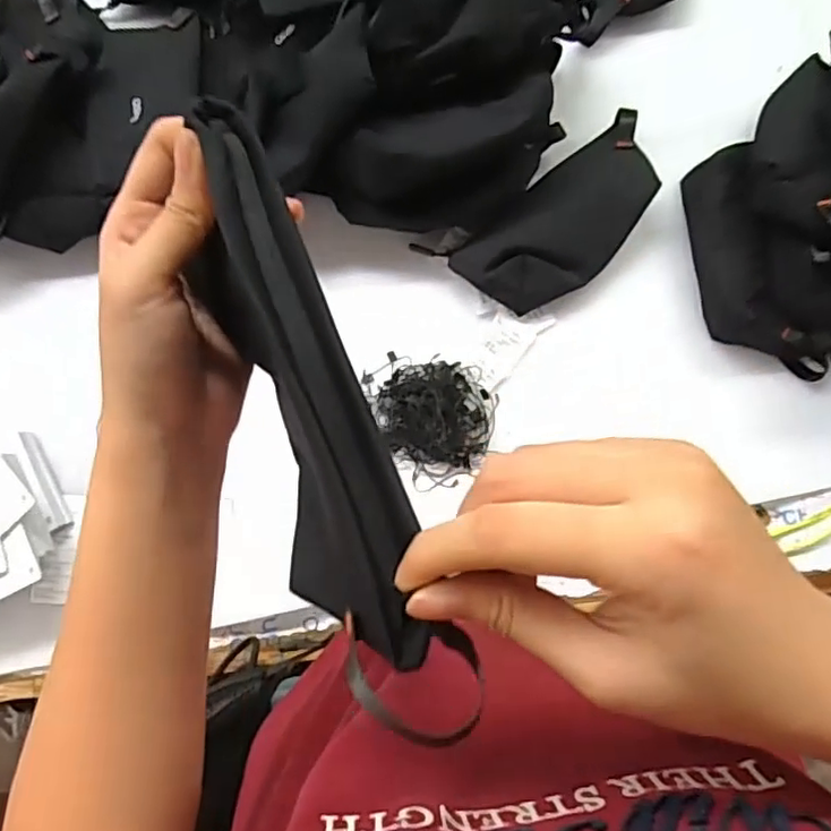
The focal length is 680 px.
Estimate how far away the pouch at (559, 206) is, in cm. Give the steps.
Opposite edges: (452, 270), (636, 112)
True size: about 21.1 cm
Size in pixels = sqrt((636 - 452)^2 + (270 - 112)^2) = 243 px
Distance from the camera = focal length * true size / size in pixels = 680 * 21.1 / 243 = 59.0 cm
